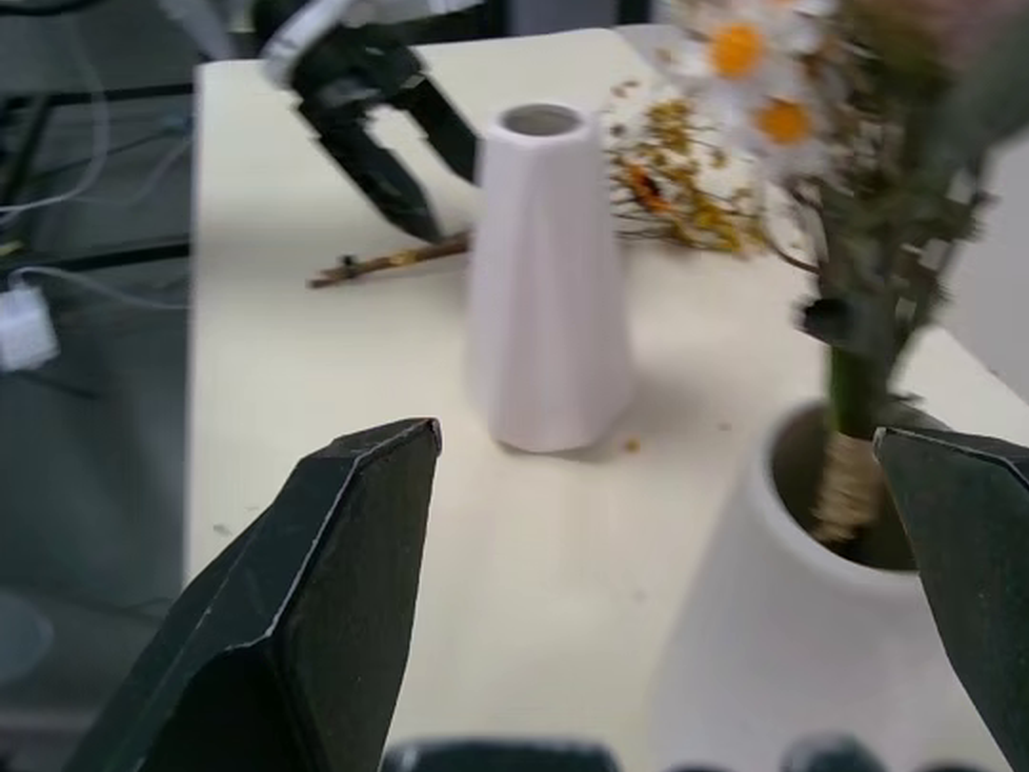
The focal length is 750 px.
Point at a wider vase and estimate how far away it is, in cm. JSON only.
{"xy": [553, 374], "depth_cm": 31.5}
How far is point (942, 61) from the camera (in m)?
0.11
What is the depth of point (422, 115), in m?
0.40
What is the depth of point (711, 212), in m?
0.50
